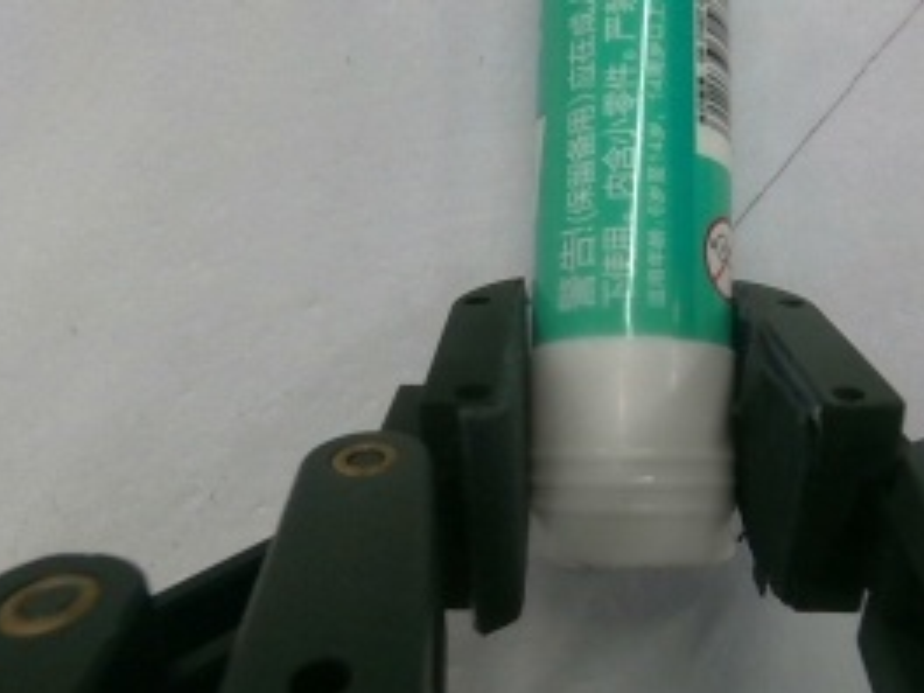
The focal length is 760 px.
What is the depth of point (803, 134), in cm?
11.0
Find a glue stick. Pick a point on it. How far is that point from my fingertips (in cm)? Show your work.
Where the fingertips would meet: at (607, 387), depth ≈ 10.8 cm
Glue stick: at (631, 288), depth ≈ 8.0 cm
Ahead = object depth - fingertip depth = 8.0 - 10.8 = -2.8 cm
Right of the fingertips ≈ 0.1 cm
Down from the fingertips ≈ -0.9 cm
Straight-line distance = √(ahead² + right² + down²) = √((-2.8)² + 0.1² + (-0.9)²) = 2.9 cm
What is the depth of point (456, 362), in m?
0.079
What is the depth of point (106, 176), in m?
0.109
